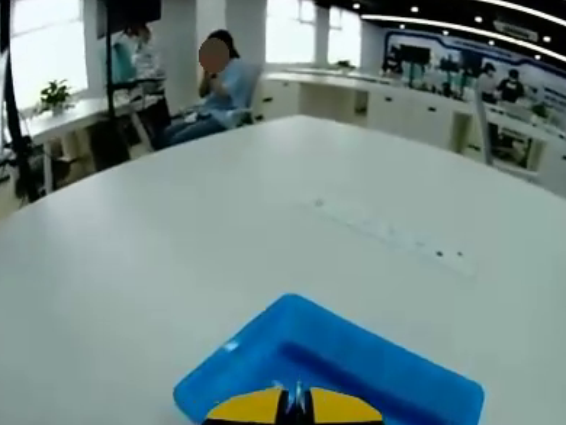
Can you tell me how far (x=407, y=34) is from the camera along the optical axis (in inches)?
213.46

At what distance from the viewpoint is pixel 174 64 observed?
13.157 feet

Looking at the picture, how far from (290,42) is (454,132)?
4.053 metres

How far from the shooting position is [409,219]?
44.6 cm

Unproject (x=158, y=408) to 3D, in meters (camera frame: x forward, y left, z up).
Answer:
(0.186, 0.097, -0.147)

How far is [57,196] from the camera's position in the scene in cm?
52.5

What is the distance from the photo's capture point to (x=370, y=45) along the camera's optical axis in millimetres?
5841

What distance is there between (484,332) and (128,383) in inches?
13.39

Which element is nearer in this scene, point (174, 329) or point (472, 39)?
point (174, 329)

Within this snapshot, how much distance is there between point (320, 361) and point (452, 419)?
11.6cm

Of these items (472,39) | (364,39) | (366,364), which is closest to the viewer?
(366,364)

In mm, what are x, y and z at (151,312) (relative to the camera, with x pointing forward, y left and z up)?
(275, 132, -98)

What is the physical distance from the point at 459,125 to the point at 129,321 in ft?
9.219

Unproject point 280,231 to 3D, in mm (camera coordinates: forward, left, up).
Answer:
(410, 3, -25)

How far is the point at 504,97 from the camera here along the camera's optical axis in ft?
12.669

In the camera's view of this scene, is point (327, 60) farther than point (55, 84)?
Yes

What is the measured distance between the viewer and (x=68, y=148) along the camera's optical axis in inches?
96.21

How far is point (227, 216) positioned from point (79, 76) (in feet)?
14.545

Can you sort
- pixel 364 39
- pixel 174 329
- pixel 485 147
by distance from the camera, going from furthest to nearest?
pixel 364 39
pixel 485 147
pixel 174 329

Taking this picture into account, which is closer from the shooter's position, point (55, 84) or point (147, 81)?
point (147, 81)

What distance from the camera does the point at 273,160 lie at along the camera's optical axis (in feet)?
2.161

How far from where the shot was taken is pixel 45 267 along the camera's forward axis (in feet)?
1.063

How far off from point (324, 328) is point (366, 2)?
21.778 ft
